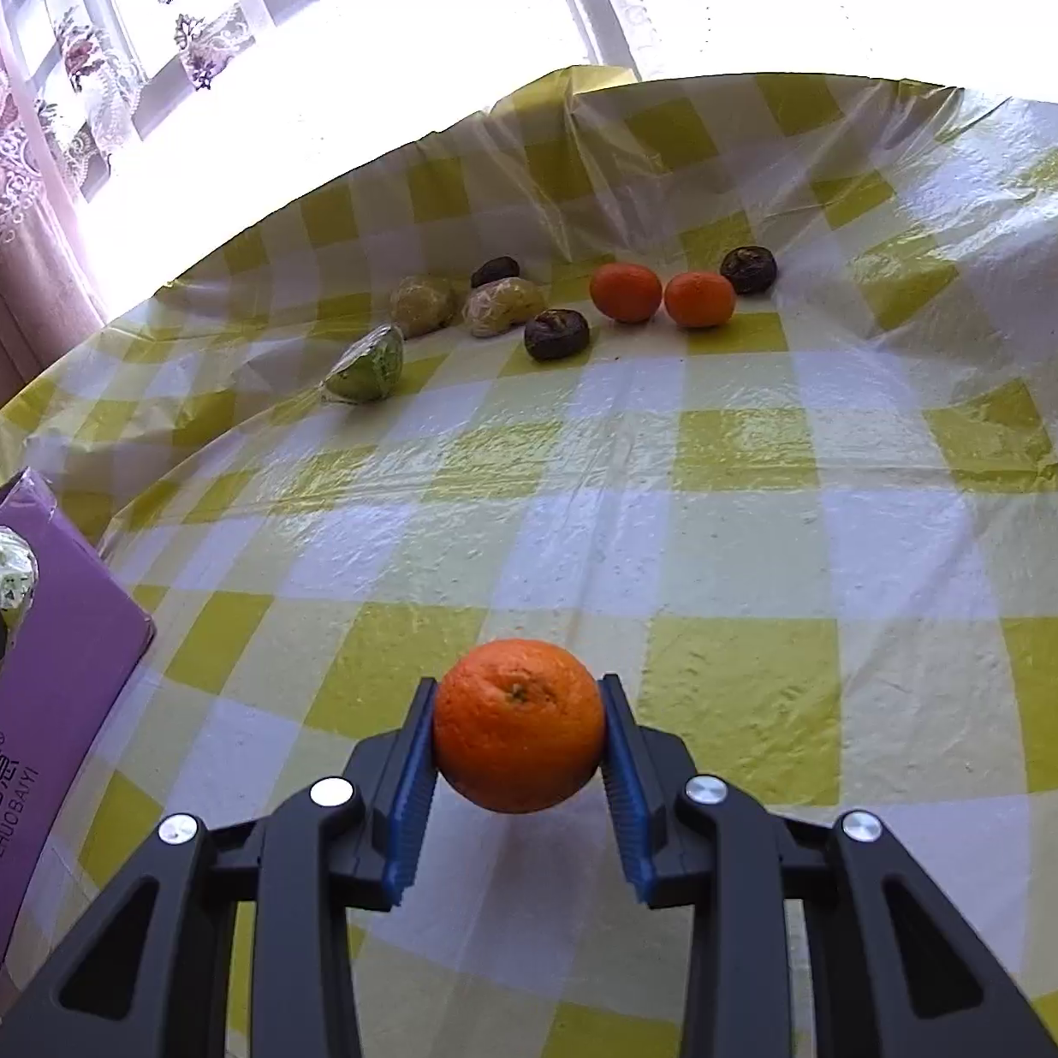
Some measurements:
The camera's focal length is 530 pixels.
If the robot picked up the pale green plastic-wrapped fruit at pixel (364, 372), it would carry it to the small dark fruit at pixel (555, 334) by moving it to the right in the frame.
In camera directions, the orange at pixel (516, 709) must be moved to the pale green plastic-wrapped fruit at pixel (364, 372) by 0.100 meters to the left, 0.150 meters up and 0.218 meters forward.
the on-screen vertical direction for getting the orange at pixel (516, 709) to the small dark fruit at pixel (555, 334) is up
